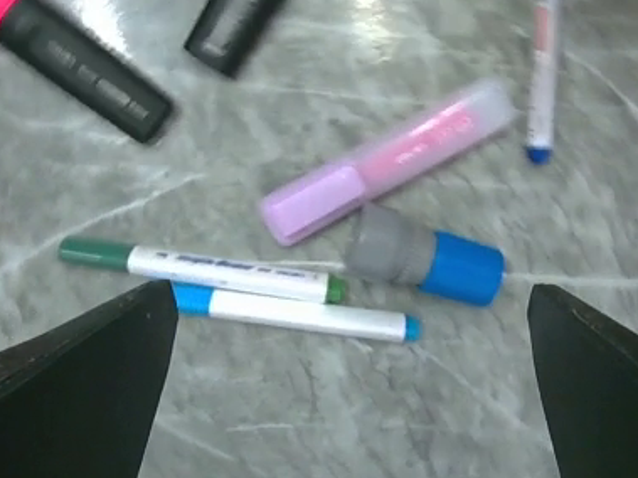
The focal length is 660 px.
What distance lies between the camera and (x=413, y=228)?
273 millimetres

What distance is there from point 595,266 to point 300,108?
0.153 meters

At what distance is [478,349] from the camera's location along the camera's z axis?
0.304 m

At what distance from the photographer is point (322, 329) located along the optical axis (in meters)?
0.296

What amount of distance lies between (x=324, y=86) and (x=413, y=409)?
0.503 feet

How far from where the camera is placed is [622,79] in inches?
11.33

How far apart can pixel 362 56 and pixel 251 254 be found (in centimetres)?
10.1

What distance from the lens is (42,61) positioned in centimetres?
27.8

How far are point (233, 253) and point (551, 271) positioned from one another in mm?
146

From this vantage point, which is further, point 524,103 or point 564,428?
point 524,103

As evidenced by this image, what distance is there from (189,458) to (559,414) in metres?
0.226

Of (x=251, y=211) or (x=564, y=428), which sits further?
(x=251, y=211)

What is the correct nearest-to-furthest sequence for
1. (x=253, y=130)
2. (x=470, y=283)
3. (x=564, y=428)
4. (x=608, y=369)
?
(x=608, y=369), (x=564, y=428), (x=470, y=283), (x=253, y=130)

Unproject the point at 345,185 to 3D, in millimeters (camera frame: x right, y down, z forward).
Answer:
(12, -22, 279)

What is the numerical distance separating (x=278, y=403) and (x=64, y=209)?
0.129m

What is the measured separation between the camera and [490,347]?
0.996ft

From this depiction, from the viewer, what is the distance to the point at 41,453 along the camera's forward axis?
0.097 m

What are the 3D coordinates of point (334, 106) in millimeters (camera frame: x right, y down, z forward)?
(7, -59, 292)

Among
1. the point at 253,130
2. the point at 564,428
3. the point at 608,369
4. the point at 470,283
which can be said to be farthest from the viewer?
the point at 253,130

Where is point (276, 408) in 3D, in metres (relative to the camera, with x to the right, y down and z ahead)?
(-0.019, 0.077, 0.309)

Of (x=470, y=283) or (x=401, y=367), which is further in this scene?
(x=401, y=367)

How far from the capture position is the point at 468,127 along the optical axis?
27.9 centimetres

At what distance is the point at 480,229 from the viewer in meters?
0.297
